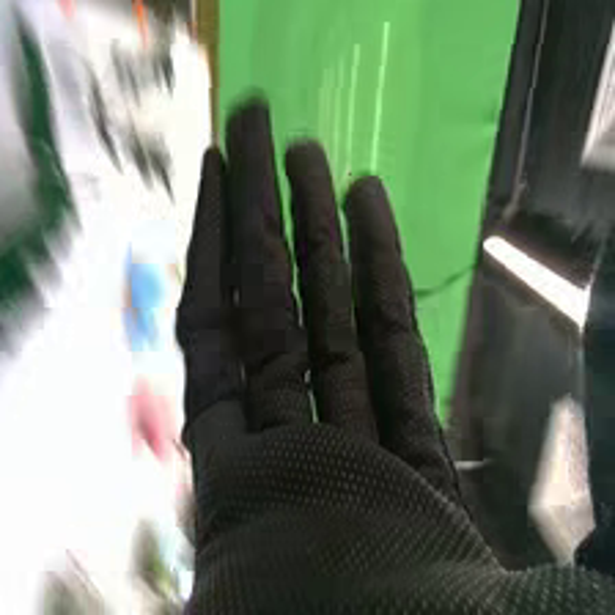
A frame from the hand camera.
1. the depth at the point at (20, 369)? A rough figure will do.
0.14 meters
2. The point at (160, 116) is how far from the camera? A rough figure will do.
0.27 meters
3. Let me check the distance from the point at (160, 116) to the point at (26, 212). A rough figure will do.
0.15 meters
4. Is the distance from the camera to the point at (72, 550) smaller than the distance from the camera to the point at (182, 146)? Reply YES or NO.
YES
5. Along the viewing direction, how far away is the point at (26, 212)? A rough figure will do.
0.14 meters
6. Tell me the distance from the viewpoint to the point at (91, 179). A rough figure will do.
0.18 meters
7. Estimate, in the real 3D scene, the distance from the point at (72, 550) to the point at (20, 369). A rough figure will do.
0.08 meters
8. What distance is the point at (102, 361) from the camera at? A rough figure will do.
0.20 meters
